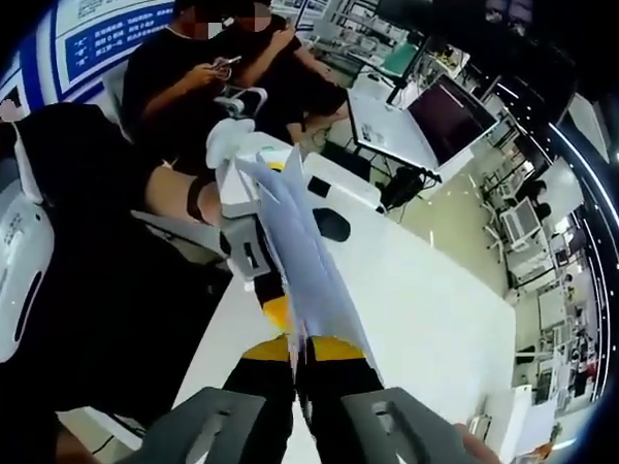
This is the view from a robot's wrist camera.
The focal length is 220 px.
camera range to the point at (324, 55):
2893 mm
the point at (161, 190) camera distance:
290 mm
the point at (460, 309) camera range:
501 mm
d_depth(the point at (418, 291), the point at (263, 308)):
320 mm
